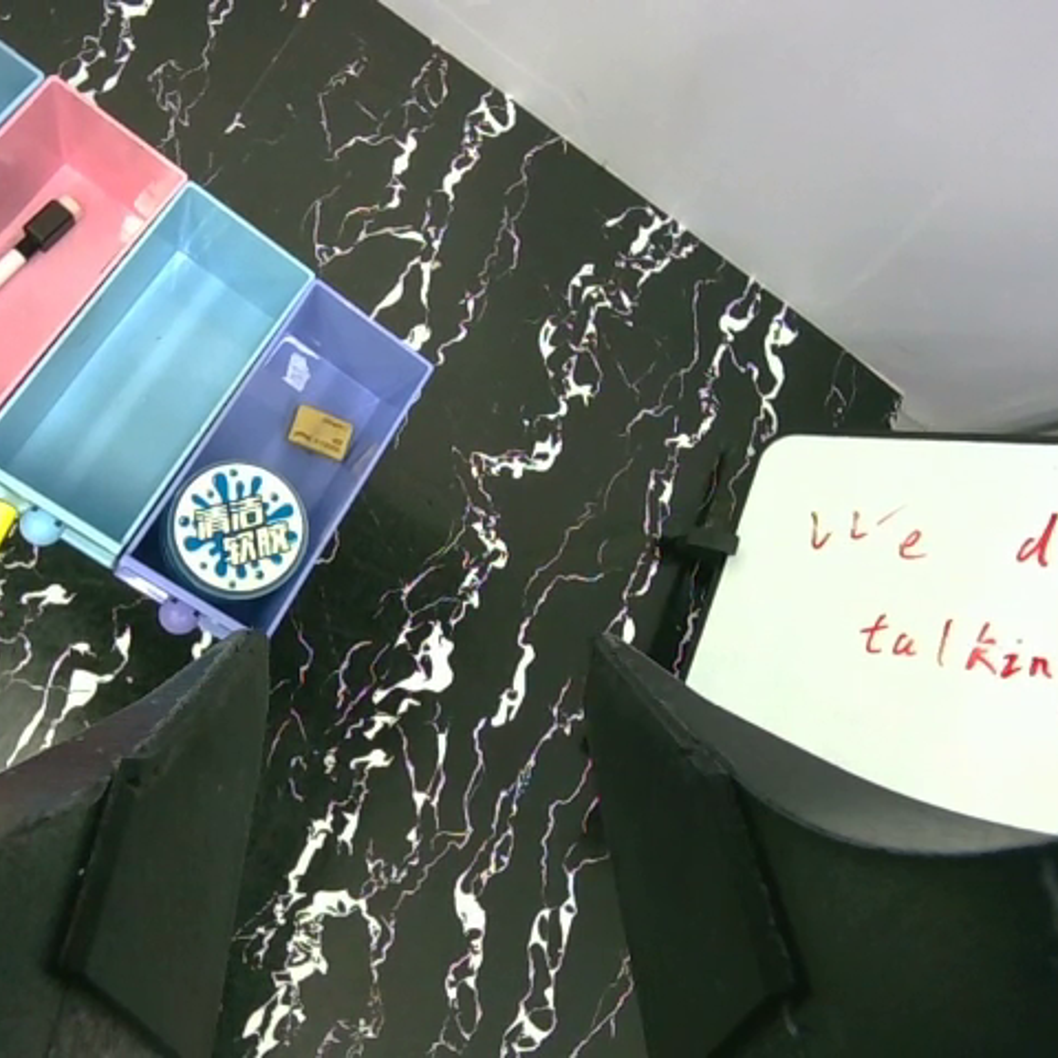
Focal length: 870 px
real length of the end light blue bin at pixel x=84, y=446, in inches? 7.1 inches
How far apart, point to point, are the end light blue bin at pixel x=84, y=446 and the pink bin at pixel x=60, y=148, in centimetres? 15.3 centimetres
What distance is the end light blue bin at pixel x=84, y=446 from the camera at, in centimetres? 44.0 centimetres
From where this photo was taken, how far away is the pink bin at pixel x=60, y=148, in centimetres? 43.8 centimetres
